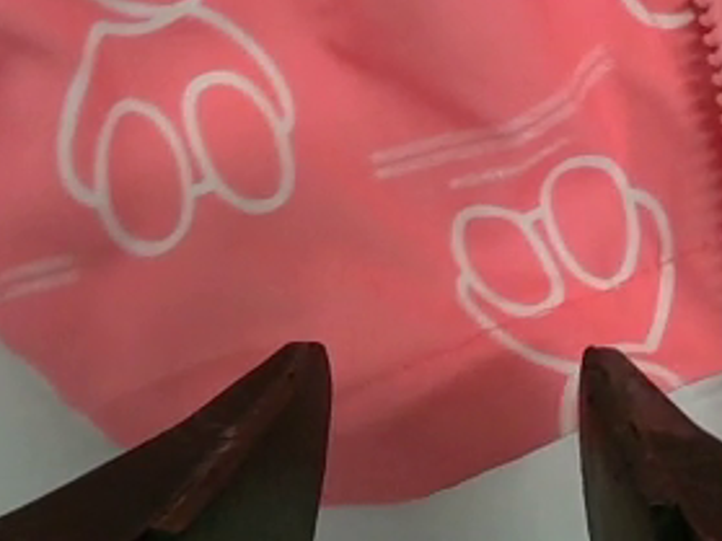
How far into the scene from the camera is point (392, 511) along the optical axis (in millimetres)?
186

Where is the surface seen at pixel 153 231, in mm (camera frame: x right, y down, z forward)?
(-32, -7, 164)

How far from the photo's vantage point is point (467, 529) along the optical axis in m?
0.18

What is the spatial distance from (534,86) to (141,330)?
75 millimetres

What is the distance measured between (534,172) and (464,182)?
0.01 meters

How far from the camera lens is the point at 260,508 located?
107mm

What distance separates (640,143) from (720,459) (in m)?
0.09

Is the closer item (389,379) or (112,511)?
(112,511)

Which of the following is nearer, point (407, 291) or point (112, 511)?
point (112, 511)

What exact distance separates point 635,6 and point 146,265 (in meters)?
0.09

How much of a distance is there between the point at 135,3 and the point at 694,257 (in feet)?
0.33

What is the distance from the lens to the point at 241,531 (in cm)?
10.0

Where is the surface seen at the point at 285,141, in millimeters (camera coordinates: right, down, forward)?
(-12, -21, 163)

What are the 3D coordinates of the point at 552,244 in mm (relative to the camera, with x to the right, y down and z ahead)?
(33, -5, 168)

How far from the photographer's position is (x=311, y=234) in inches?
6.53

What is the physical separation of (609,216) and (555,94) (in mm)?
24

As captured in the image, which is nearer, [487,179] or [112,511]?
[112,511]

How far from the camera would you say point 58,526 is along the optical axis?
84 mm

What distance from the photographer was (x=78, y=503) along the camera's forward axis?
9.0cm

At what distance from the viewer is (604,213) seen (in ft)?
0.55

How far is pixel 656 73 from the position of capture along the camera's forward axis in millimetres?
163
